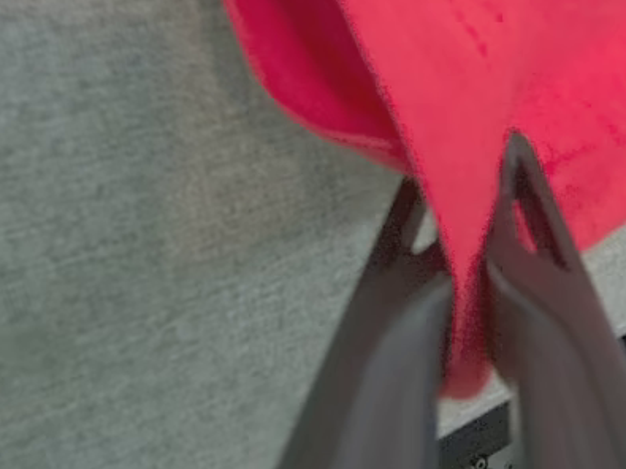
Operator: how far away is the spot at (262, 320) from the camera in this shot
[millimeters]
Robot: 131mm
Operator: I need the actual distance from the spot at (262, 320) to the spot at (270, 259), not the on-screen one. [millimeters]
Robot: 11mm
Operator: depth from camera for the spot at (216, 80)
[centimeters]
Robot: 11.3cm
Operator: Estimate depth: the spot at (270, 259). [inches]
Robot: 5.0in
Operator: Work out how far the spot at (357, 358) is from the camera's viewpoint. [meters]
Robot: 0.073m
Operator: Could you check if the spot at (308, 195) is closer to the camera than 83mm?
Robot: nope
